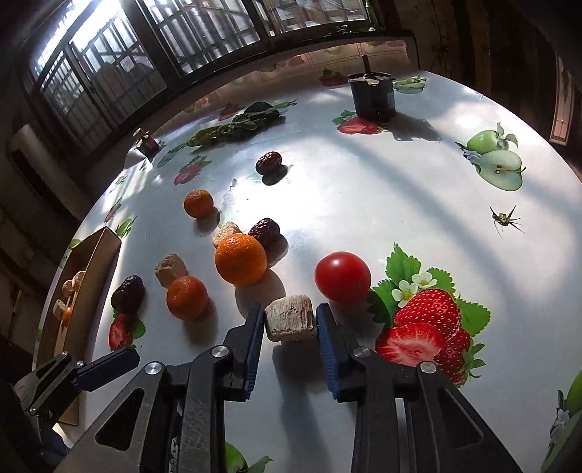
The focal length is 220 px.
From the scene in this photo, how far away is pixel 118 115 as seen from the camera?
3.628ft

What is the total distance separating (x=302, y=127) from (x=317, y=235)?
0.662 feet

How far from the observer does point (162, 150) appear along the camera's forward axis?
520mm

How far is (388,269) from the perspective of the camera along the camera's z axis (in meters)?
0.129

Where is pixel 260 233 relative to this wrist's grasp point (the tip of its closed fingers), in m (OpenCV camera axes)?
(-0.021, -0.050, 0.035)

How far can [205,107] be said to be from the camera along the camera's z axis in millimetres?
498

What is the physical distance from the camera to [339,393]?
0.064 m

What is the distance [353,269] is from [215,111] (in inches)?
23.28

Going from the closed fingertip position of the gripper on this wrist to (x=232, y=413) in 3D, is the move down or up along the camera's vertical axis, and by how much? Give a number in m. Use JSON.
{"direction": "down", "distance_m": 0.062}

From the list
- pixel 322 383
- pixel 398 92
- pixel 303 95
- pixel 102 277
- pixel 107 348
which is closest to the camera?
pixel 322 383

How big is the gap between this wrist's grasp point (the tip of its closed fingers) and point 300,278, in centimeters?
2.7

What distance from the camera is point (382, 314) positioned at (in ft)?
0.378

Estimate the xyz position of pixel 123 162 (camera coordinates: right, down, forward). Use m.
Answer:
(-1.257, -0.677, 1.268)

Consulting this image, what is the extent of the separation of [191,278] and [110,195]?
1.897 feet

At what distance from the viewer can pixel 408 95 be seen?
26.1cm

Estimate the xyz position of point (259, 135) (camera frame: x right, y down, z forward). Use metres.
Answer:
(-0.043, -0.177, 0.308)

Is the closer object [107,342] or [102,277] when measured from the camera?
[107,342]

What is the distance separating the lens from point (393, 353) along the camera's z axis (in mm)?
100

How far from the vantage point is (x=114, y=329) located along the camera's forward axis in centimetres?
18.1

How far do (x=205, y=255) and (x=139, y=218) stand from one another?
0.673 feet

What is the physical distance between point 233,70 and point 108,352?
4.140 ft

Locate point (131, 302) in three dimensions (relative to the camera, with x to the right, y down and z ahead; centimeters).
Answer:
(-15.5, 5.1, 17.7)

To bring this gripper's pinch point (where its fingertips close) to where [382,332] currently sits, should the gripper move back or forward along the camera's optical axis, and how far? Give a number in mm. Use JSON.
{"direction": "back", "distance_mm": 20}

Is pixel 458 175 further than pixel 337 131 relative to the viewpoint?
No

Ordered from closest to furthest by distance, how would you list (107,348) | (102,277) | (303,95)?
(107,348) < (102,277) < (303,95)

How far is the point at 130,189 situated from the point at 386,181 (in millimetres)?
542
